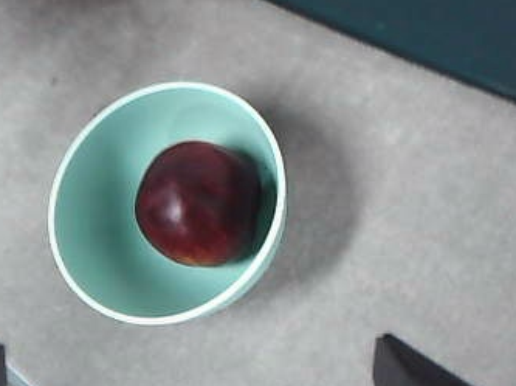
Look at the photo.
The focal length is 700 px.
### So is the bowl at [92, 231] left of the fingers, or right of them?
left

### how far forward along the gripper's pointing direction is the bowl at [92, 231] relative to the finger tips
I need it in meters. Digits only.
0.218

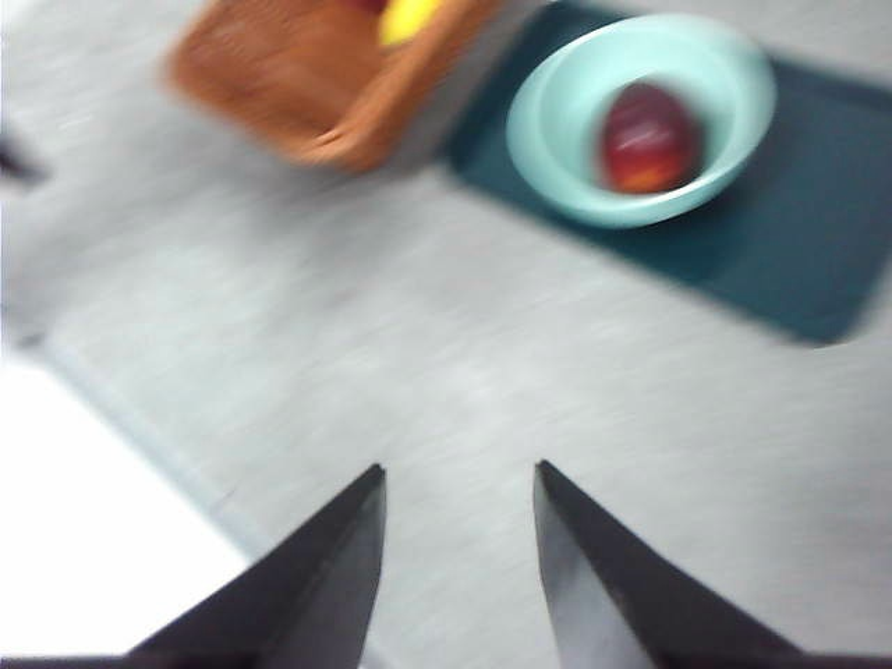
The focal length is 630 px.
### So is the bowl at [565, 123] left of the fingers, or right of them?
right

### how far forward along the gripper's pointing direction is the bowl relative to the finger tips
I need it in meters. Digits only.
0.286

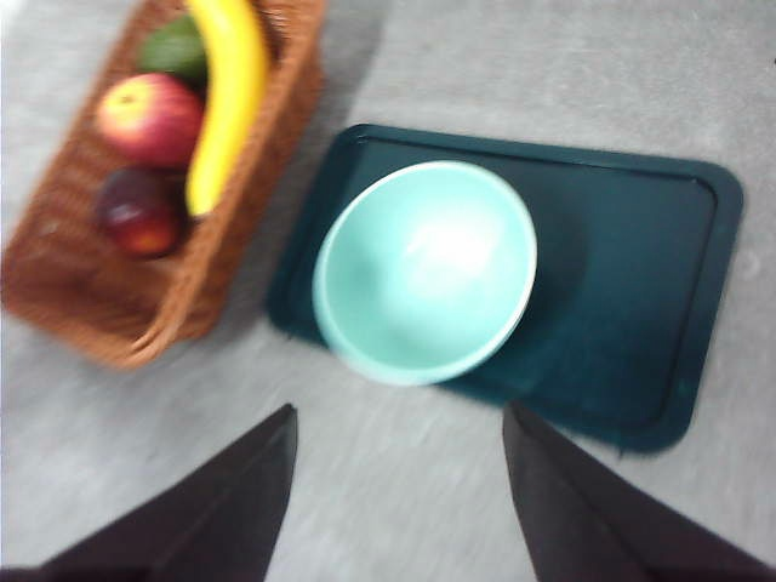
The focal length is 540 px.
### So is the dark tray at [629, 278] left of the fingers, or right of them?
right

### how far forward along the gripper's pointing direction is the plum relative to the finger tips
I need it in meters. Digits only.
0.268

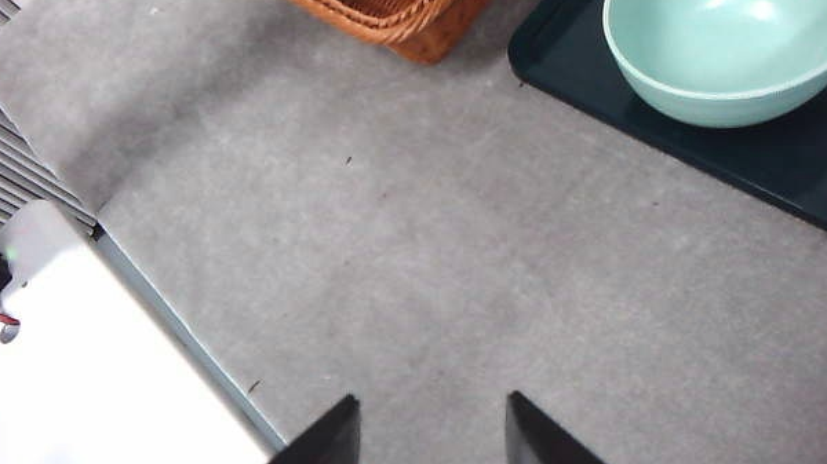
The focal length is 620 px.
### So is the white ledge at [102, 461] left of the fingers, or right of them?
left

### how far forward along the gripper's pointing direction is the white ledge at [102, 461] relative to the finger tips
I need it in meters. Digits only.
0.213

